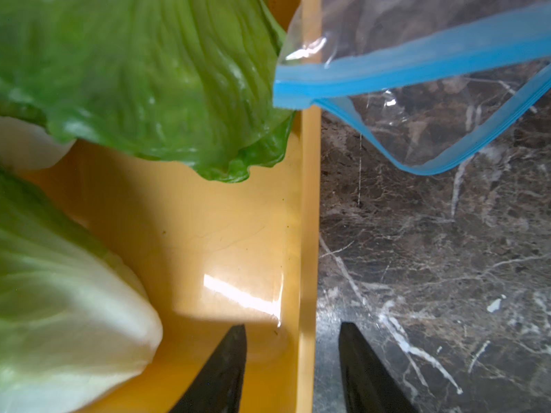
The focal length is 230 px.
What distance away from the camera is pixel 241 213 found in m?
0.181

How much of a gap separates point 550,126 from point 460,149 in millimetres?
55

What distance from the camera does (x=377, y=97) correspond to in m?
0.156

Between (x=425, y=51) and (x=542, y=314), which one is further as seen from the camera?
(x=542, y=314)

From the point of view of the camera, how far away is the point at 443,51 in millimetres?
58

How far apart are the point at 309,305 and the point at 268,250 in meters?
0.077

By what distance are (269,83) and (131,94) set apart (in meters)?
0.059

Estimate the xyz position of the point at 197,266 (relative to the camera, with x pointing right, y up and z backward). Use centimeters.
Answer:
(-6.3, -4.6, -19.4)

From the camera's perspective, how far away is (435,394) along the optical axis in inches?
6.62

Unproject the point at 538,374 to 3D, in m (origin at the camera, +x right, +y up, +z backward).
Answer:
(0.187, -0.112, -0.151)

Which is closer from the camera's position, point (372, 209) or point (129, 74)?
point (129, 74)

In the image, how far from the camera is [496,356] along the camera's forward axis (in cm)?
15.6

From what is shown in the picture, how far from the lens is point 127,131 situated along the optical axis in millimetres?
84

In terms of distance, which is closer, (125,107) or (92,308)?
(125,107)

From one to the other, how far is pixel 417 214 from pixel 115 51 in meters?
0.182

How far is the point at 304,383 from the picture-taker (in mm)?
109

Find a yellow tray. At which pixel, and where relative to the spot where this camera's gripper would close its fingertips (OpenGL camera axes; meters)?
(212, 233), offset (-0.056, 0.030, -0.092)

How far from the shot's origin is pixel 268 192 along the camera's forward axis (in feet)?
0.573
